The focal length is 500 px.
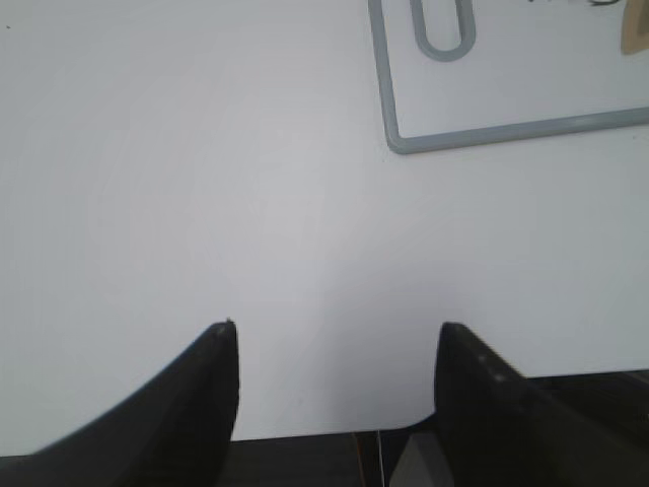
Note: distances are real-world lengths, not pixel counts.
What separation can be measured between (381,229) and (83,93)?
0.736 feet

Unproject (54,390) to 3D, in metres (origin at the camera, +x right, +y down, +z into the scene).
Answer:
(-0.173, 0.102, 0.317)

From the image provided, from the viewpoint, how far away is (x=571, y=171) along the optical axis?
325 millimetres

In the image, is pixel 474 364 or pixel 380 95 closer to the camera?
pixel 474 364

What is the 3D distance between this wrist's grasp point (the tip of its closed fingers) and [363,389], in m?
0.20

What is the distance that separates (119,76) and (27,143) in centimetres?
7.6

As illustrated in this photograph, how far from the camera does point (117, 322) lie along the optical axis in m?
0.32

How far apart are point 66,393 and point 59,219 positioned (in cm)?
11.2

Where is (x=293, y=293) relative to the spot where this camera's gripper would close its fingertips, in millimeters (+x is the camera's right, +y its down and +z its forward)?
(-24, 9, 201)

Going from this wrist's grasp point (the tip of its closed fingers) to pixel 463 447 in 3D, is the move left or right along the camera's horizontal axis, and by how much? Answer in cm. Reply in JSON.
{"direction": "right", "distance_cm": 2.5}

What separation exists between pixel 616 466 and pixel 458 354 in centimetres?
3.8

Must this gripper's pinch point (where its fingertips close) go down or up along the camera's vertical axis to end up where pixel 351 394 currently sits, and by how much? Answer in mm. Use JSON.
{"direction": "down", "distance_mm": 70}

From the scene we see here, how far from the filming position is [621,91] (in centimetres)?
32.5

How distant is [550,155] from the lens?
327mm

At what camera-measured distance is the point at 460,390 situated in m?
0.10

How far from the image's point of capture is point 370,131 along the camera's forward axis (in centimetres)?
33.4

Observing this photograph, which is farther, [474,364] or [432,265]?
[432,265]

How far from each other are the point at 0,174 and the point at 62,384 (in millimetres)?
147

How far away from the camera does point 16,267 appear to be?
329 mm

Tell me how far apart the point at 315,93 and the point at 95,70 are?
153 mm

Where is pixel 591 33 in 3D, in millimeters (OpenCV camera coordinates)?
(174, -128, 330)

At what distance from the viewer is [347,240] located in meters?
0.32

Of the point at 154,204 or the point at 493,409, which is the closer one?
the point at 493,409

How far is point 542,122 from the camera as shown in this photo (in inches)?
12.71

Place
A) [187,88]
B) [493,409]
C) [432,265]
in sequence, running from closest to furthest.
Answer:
1. [493,409]
2. [432,265]
3. [187,88]

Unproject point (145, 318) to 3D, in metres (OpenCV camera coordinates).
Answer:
(-0.117, 0.057, 0.322)

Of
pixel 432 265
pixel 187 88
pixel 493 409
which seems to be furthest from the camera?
pixel 187 88
